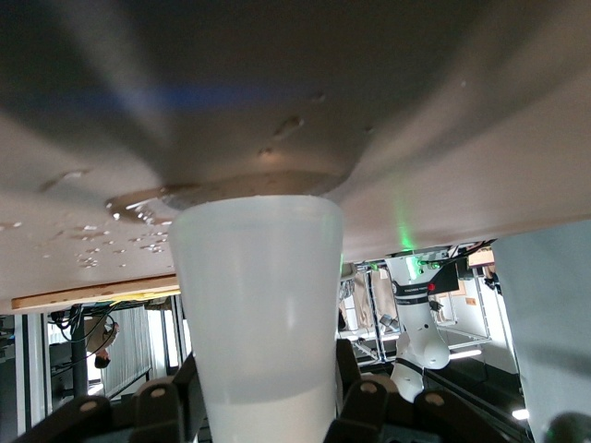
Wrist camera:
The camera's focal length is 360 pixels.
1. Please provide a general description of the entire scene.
The photo appears upside down, with a pale, wet tabletop filling the upper part and a translucent whitish container standing against it between dark gripper parts. In the background there are a white robotic arm, metal framing, cables and a person in an indoor workspace.
2. i need the depth for the point @ (257, 295)
Tell me briefly.
The camera is separated from the point @ (257, 295) by 11.8 centimeters.
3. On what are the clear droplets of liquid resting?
The clear droplets are on the smooth, pale tabletop.
4. Next, the distance between the spot at pixel (133, 257) and the spot at pixel (536, 158). Use a full sentence.
The spot at pixel (133, 257) and the spot at pixel (536, 158) are 26.4 centimeters apart.
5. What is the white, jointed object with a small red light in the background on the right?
It is a robotic arm.
6. What is the Euclidean distance between the point @ (257, 295) and the spot at pixel (55, 152)? Use a full sentence.
The point @ (257, 295) and the spot at pixel (55, 152) sit about 6.9 centimeters from each other.
